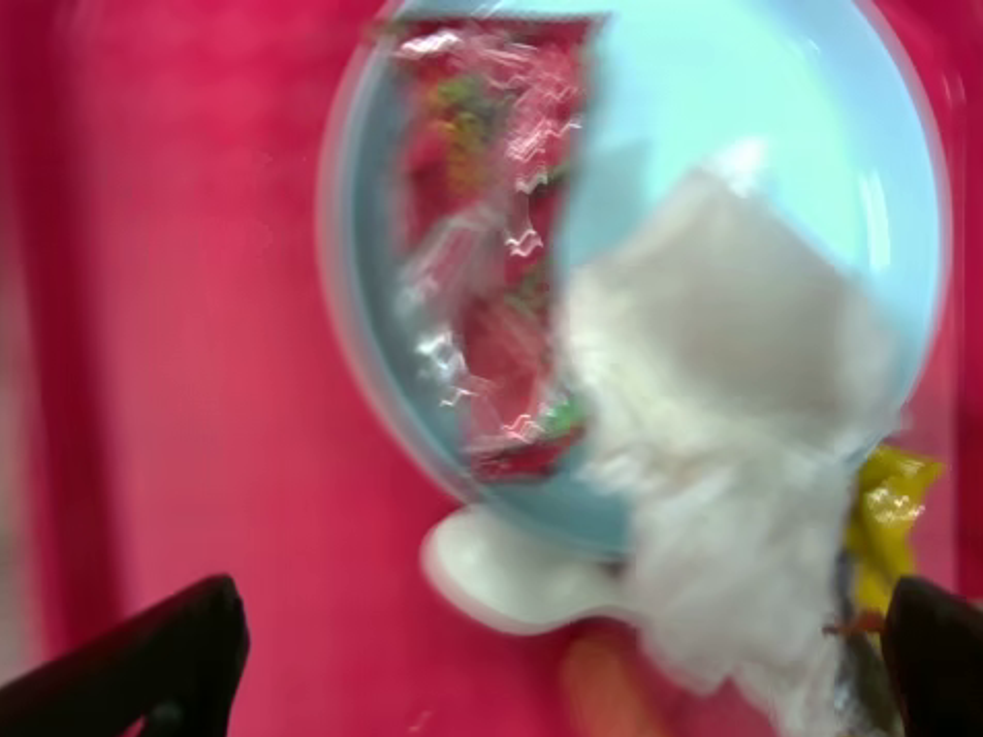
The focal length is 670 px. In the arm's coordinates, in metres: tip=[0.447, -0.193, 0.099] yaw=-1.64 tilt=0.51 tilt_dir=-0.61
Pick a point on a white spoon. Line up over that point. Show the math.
White spoon: at (521, 585)
Going straight down, the gripper lands at: (478, 495)
Error right in the picture ≈ 0.014 m
Error up in the picture ≈ -0.030 m
Picture right, in the arm's axes = (cos(yaw), sin(yaw)) = (cos(-1.64), sin(-1.64)) = (-0.069, -0.998)
Picture up, in the arm's axes = (-sin(yaw), cos(yaw)) = (0.998, -0.069)
Move = error right × picture right + error up × picture up = 0.014 × (-0.069, -0.998) + (-0.030) × (0.998, -0.069) = (-0.031, -0.012) m
Target = tip + move = (0.447, -0.193) + (-0.031, -0.012) = (0.416, -0.205) m
Distance to move = √((-0.031)² + (-0.012)²) = 0.033 m
Lined up before moving (within 0.02 m)? 0.033 ≥ 0.02, so no
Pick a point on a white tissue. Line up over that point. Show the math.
White tissue: at (727, 347)
Going straight down, the gripper lands at: (478, 495)
Error right in the picture ≈ 0.055 m
Error up in the picture ≈ 0.038 m
Picture right, in the arm's axes = (cos(yaw), sin(yaw)) = (cos(-1.64), sin(-1.64)) = (-0.069, -0.998)
Picture up, in the arm's axes = (-sin(yaw), cos(yaw)) = (0.998, -0.069)
Move = error right × picture right + error up × picture up = 0.055 × (-0.069, -0.998) + 0.038 × (0.998, -0.069) = (0.034, -0.058) m
Target = tip + move = (0.447, -0.193) + (0.034, -0.058) = (0.481, -0.251) m
Distance to move = √(0.034² + (-0.058)²) = 0.067 m
Lined up before moving (within 0.02 m)? 0.067 ≥ 0.02, so no
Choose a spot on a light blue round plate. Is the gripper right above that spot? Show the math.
Light blue round plate: at (723, 71)
Going straight down, the gripper lands at: (478, 495)
Error right in the picture ≈ 0.078 m
Error up in the picture ≈ 0.125 m
Picture right, in the arm's axes = (cos(yaw), sin(yaw)) = (cos(-1.64), sin(-1.64)) = (-0.069, -0.998)
Picture up, in the arm's axes = (-sin(yaw), cos(yaw)) = (0.998, -0.069)
Move = error right × picture right + error up × picture up = 0.078 × (-0.069, -0.998) + 0.125 × (0.998, -0.069) = (0.119, -0.086) m
Target = tip + move = (0.447, -0.193) + (0.119, -0.086) = (0.566, -0.279) m
Distance to move = √(0.119² + (-0.086)²) = 0.147 m
Lined up (within 0.02 m)? 0.147 ≥ 0.02, so no
